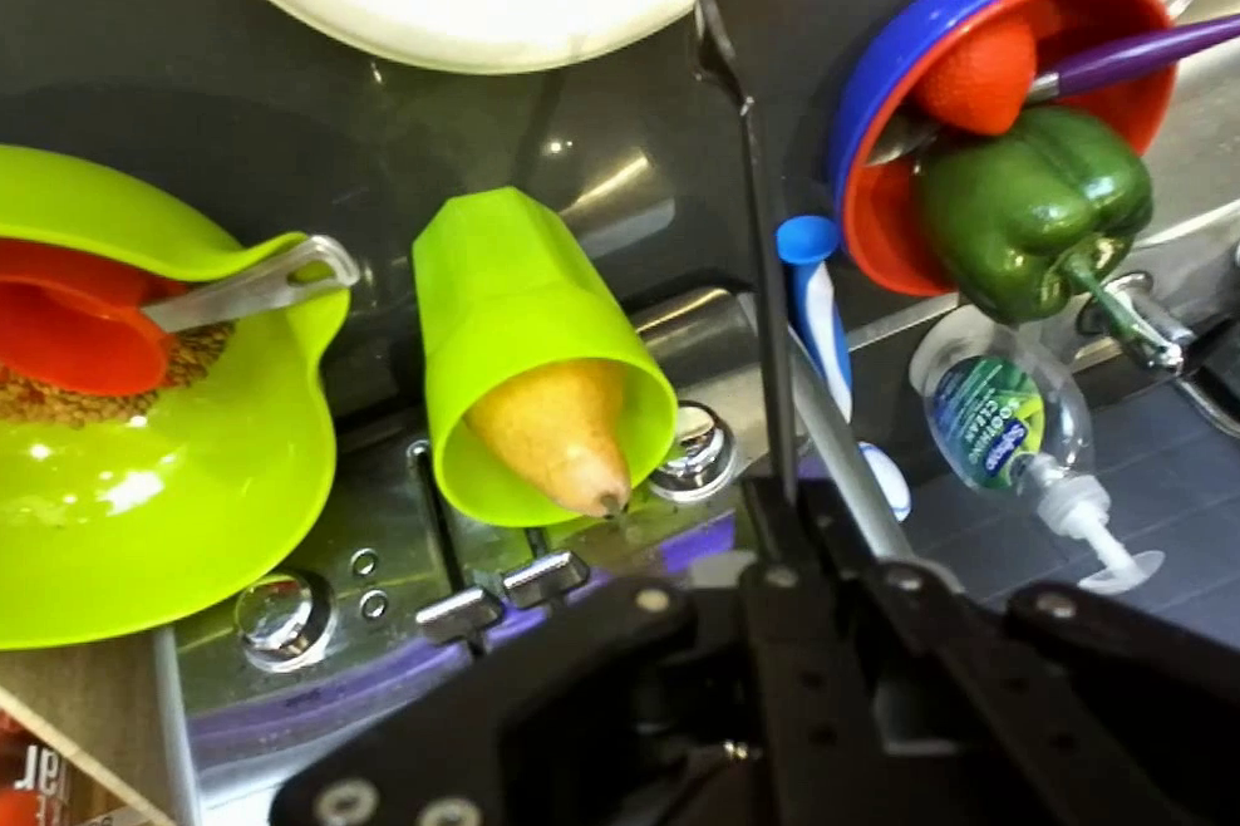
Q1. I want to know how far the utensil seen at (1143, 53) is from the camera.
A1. 33.6 cm

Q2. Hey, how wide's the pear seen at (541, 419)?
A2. 4.3 cm

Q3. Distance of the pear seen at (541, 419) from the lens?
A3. 29.2 cm

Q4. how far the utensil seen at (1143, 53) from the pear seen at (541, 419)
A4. 25.8 cm

